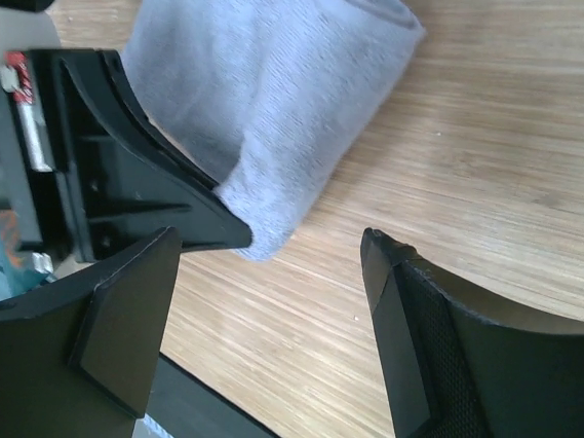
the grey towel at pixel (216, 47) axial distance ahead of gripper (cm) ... 12.8
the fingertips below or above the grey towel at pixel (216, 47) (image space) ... below
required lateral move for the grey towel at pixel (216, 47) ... left
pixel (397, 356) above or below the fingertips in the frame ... below
